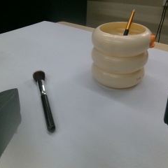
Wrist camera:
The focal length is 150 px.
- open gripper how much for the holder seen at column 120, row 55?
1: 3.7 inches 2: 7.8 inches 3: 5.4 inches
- 1: 3.7 inches
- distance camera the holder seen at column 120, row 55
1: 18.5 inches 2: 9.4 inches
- 2: 9.4 inches
